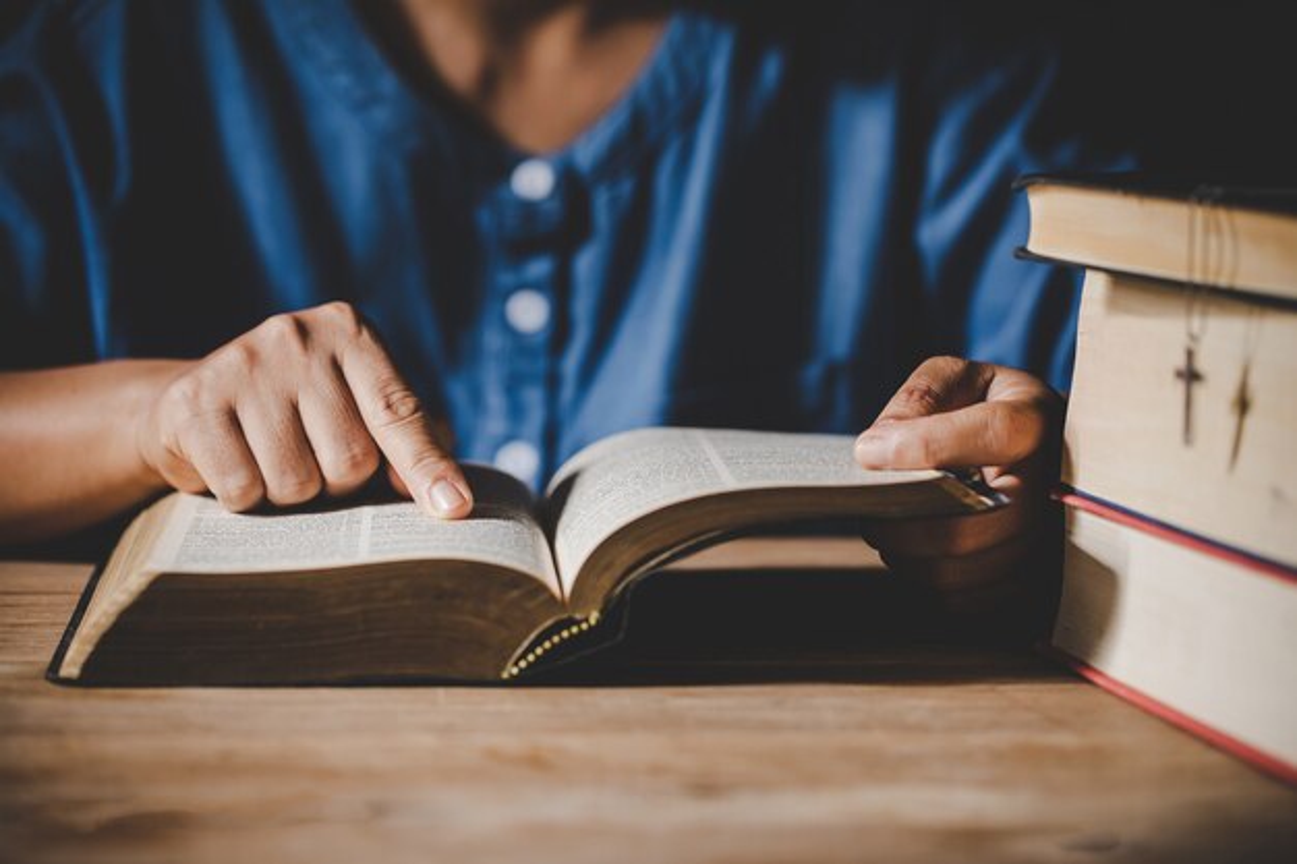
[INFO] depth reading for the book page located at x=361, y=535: 54.5 cm
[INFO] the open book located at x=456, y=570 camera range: 52.2 cm
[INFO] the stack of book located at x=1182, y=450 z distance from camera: 51.6 cm
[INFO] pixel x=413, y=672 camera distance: 52.6 cm
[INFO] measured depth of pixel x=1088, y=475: 55.4 cm
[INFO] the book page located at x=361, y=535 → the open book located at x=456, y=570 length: 4.0 cm
